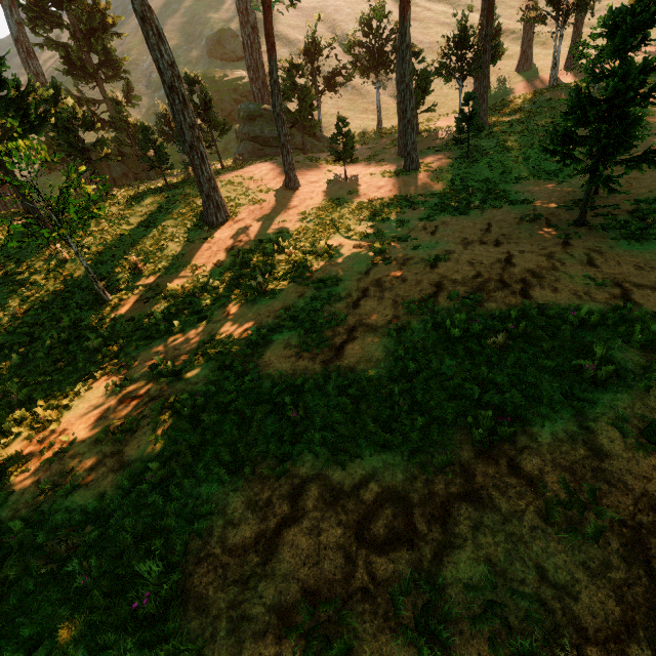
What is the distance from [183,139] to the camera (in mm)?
14562

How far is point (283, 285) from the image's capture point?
1155 cm

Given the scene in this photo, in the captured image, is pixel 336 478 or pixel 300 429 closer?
pixel 336 478

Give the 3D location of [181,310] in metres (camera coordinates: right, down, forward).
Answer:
(-5.09, -0.63, 11.43)

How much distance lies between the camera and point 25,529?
541 cm

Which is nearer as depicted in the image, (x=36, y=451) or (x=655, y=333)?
(x=655, y=333)

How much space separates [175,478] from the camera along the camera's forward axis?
5.64m

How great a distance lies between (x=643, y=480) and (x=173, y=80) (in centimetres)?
1818

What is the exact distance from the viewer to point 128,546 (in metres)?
4.83

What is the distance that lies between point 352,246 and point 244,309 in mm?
5221

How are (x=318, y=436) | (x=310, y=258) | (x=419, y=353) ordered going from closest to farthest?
(x=318, y=436) < (x=419, y=353) < (x=310, y=258)

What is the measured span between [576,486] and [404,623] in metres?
2.78

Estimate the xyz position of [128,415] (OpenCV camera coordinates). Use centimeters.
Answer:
(-449, 197, 739)

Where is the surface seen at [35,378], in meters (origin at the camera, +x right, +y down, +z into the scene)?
(-8.56, 1.48, 9.59)

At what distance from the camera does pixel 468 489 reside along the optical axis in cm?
454

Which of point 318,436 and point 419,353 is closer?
point 318,436

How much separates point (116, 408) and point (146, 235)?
10.8m

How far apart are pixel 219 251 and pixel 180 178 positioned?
43.7 feet

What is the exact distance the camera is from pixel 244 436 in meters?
6.07

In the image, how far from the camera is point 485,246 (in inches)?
457

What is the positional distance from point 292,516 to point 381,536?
4.26 ft

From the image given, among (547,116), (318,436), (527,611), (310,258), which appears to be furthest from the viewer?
(547,116)

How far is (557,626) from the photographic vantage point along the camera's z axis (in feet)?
11.2
